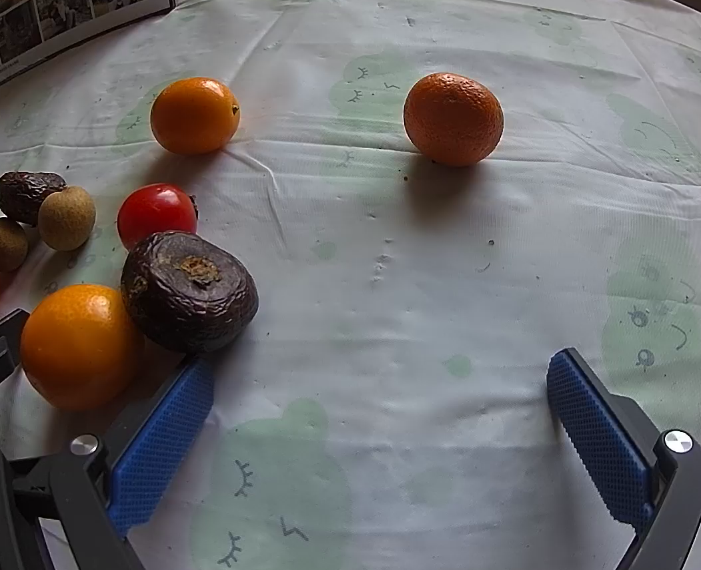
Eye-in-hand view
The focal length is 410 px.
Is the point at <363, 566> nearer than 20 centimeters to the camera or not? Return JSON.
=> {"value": true}
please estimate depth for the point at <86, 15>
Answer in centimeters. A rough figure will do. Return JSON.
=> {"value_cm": 27}
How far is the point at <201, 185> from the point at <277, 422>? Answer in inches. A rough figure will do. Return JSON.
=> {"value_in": 4}
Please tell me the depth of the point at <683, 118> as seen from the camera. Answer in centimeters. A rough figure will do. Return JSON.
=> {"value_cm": 17}
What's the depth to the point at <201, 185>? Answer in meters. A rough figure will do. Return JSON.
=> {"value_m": 0.16}
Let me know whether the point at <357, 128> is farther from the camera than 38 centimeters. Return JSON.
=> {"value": false}
